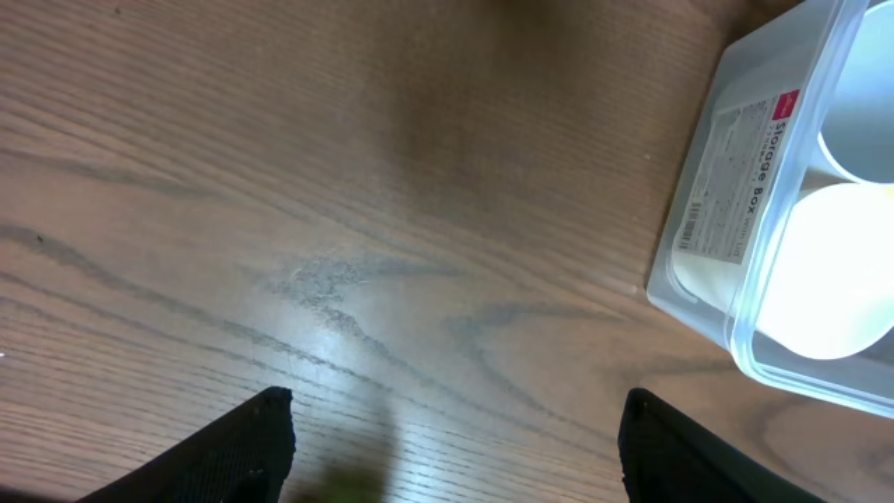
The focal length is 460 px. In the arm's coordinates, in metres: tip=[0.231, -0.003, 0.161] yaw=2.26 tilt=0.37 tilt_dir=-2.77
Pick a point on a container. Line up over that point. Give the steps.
Container: at (743, 183)
Spot straight below the gripper: (418, 280)
Offset right in the picture ≈ 0.142 m
Offset up in the picture ≈ 0.054 m
Picture right, in the arm's axes = (cos(yaw), sin(yaw)) = (cos(2.26), sin(2.26)) = (-0.636, 0.772)
Picture up, in the arm's axes = (-sin(yaw), cos(yaw)) = (-0.772, -0.636)
Move = offset right * picture right + offset up * picture up = 0.142 * (-0.636, 0.772) + 0.054 * (-0.772, -0.636) = (-0.132, 0.075) m
Target = tip + move = (0.231, -0.003) + (-0.132, 0.075) = (0.099, 0.072) m
Length of the move = sqrt((-0.132)^2 + 0.075^2) = 0.152 m
Lined up before moving (within 0.02 m)? 0.152 >= 0.02, so no
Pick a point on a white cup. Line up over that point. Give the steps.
White cup: at (855, 148)
Spot straight below the gripper: (418, 280)
Offset right in the picture ≈ 0.200 m
Offset up in the picture ≈ 0.072 m
Picture right, in the arm's axes = (cos(yaw), sin(yaw)) = (cos(2.26), sin(2.26)) = (-0.636, 0.772)
Picture up, in the arm's axes = (-sin(yaw), cos(yaw)) = (-0.772, -0.636)
Move = offset right * picture right + offset up * picture up = 0.200 * (-0.636, 0.772) + 0.072 * (-0.772, -0.636) = (-0.183, 0.109) m
Target = tip + move = (0.231, -0.003) + (-0.183, 0.109) = (0.048, 0.106) m
Length of the move = sqrt((-0.183)^2 + 0.109^2) = 0.213 m
Lined up before moving (within 0.02 m)? 0.213 >= 0.02, so no
